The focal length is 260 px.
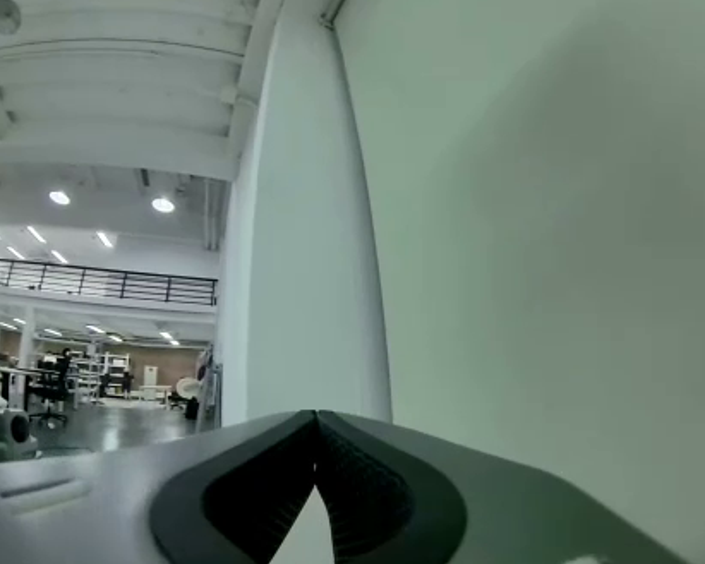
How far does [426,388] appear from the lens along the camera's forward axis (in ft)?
0.959

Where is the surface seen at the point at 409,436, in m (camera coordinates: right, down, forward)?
(0.021, 0.054, 0.083)

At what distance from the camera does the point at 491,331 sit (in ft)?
0.766

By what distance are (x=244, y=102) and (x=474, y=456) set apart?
155.8 centimetres

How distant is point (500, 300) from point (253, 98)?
4.782ft

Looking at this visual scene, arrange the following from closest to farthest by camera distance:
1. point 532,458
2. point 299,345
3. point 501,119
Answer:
point 532,458 → point 501,119 → point 299,345

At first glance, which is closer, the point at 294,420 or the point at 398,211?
the point at 294,420

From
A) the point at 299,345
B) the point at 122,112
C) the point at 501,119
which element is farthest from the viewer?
the point at 122,112

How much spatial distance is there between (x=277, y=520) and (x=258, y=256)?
12.33 inches

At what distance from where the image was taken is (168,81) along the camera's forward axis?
41.69 inches

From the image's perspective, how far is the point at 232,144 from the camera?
1.432 meters

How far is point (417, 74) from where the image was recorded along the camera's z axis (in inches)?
14.34

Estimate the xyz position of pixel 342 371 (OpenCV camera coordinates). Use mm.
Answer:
(-13, 122, 345)

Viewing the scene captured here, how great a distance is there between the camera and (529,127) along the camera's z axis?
8.24 inches

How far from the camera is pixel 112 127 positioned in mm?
1134

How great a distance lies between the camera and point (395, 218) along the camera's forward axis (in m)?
0.391

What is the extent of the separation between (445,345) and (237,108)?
5.029 feet

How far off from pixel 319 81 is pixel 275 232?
48.7 centimetres

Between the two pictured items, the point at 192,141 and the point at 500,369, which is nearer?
the point at 500,369

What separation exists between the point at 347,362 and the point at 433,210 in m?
0.234

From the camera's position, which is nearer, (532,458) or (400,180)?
(532,458)

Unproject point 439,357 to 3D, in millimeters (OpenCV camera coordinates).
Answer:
(100, 84, 283)

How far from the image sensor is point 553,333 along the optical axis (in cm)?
18.3
